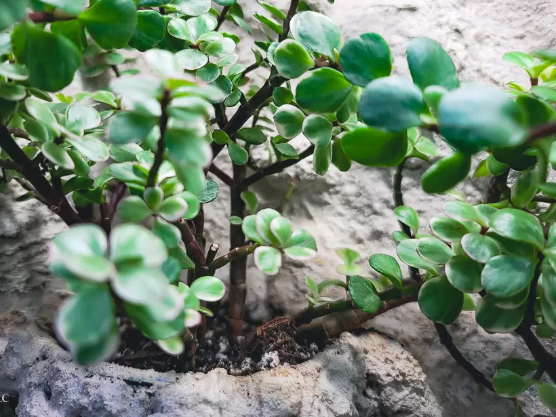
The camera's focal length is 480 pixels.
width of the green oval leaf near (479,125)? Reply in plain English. A gripper closing on the green oval leaf near (479,125) needs an opening of about 1.4 cm.
